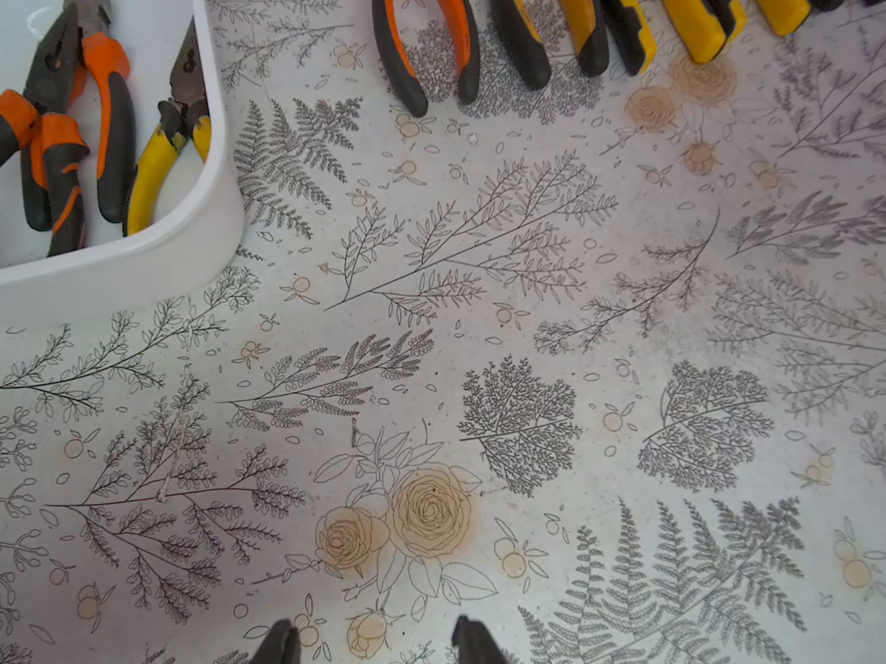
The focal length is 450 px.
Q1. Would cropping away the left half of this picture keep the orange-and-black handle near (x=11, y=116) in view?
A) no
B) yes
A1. A)

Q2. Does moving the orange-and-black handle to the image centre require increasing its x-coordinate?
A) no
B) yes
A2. B)

